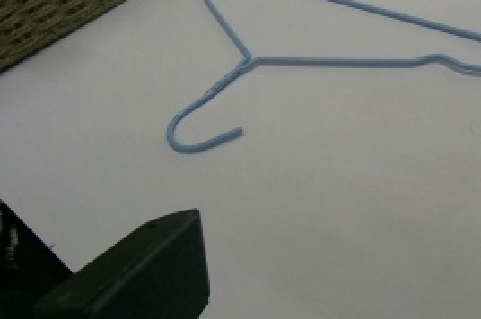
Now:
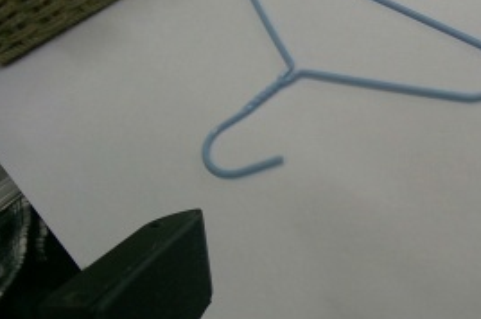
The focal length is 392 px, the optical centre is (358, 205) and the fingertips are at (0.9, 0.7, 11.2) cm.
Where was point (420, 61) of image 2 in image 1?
[364, 40]
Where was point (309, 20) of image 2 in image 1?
[263, 20]
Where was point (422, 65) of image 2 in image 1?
[366, 42]
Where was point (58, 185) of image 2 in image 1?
[27, 178]
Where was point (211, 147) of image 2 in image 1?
[175, 129]
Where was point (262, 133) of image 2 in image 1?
[223, 112]
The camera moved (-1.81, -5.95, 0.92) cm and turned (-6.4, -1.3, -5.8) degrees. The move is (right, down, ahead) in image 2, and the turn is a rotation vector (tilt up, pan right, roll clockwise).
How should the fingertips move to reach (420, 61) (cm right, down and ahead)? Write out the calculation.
In image 1: (364, 40)
Lens distortion: small
With the camera's turn undone = (364, 40) rotated by (6.4, 1.3, 5.8) degrees = (393, -12)
Parallax in y = -12 − 61 = -73 px
Pixels from centre = -12 − 205 = -217 px
Depth = (focal length × move down − pixels from centre × move ahead) / parallax = (392 × (-5.95) − (-217) × 0.92) / (-73) = (-2332.4 − (-199.64)) / (-73) = -2132.76 / (-73) = 29.2 cm
Right of the camera = (x − centre x) × depth / focal length = (420 − 358) × 29.2 / 392 = 4.6 cm
Down from the camera = (y − centre y) × depth / focal length = (61 − 205) × 29.2 / 392 = -10.7 cm
Offset = (right, down, depth) − fingertips = (4.6, -10.7, 29.2) − (0.9, 0.7, 11.2) = (3.7, -11.4, 18.0) cm
Between the fingers? no
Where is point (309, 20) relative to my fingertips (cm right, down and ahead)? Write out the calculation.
In image 1: (263, 20)
Lens distortion: small
With the camera's turn undone = (263, 20) rotated by (6.4, 1.3, 5.8) degrees = (289, -45)
Parallax in y = -45 − 20 = -65 px
Pixels from centre = -45 − 205 = -250 px
Depth = (focal length × move down − pixels from centre × move ahead) / parallax = (392 × (-5.95) − (-250) × 0.92) / (-65) = (-2332.4 − (-230)) / (-65) = -2102.4 / (-65) = 32.3 cm
Right of the camera ≈ -4.0 cm
Down from the camera ≈ -15.4 cm
Offset = (right, down, depth) − fingertips = (-4.0, -15.4, 32.3) − (0.9, 0.7, 11.2) = (-4.9, -16.1, 21.1) cm
Between the fingers? no
